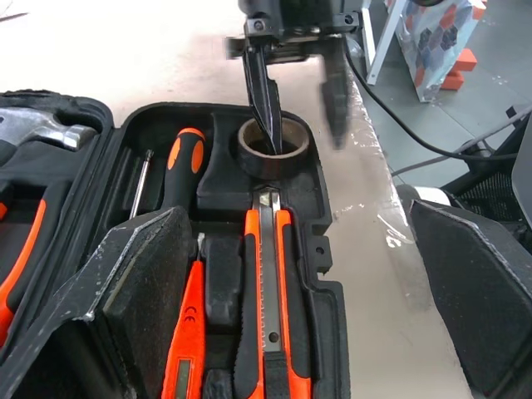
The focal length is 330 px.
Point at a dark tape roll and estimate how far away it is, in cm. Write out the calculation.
Location: (278, 158)
Edges: (238, 149), (309, 148)
Apparent size = sqrt((309 - 238)^2 + (149 - 148)^2) = 71 px
Physical size ≈ 4.6 cm
Distance from the camera = focal length * physical size / apparent size = 330 * 4.6 / 71 = 21.4 cm
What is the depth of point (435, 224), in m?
0.088
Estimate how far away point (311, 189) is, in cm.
21.4
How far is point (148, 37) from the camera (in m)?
0.342
